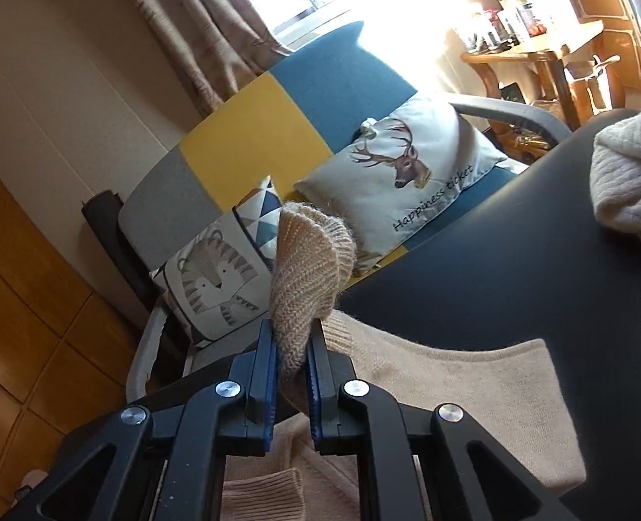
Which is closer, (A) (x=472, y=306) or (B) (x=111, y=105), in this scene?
(A) (x=472, y=306)

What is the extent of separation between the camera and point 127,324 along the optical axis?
4.475 feet

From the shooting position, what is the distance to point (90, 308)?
3.881ft

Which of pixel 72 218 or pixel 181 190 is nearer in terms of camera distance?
pixel 181 190

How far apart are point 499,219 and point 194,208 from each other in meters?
0.844

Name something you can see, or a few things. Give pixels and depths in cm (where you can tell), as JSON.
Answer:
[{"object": "tiger cushion", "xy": [212, 285], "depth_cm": 86.2}, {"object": "deer cushion", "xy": [403, 175], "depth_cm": 73.2}, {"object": "crumpled cream sweater", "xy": [634, 175]}]

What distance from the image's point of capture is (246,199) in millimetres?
834

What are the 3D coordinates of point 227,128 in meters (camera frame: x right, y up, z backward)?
(-0.275, 0.402, -0.851)

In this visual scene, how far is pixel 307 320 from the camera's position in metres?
0.107

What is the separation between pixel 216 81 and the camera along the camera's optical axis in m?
0.889

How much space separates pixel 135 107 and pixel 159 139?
0.561 ft

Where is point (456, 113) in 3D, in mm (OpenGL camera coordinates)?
(392, 402, -738)

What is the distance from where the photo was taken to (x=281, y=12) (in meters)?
0.930

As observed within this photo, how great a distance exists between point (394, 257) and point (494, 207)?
0.382 m

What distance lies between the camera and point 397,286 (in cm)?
41.0

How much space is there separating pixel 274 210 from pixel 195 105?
0.575 m

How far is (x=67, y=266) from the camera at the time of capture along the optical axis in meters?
1.153
